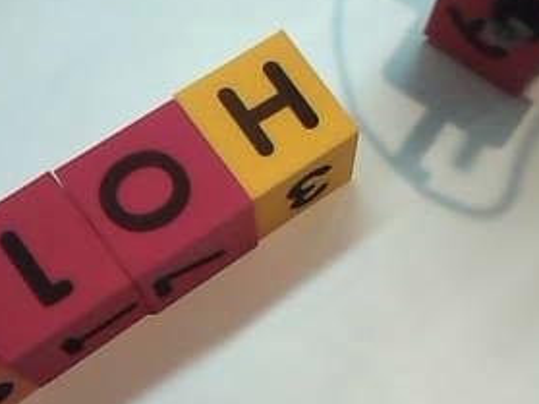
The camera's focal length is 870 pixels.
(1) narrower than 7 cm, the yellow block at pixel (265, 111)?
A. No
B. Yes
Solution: B. Yes
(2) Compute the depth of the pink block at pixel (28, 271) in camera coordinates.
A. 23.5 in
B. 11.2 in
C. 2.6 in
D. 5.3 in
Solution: B. 11.2 in
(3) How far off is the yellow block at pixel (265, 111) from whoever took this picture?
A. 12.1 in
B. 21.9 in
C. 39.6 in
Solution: A. 12.1 in
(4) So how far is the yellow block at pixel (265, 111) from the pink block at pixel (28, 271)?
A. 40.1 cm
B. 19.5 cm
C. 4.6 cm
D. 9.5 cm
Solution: D. 9.5 cm
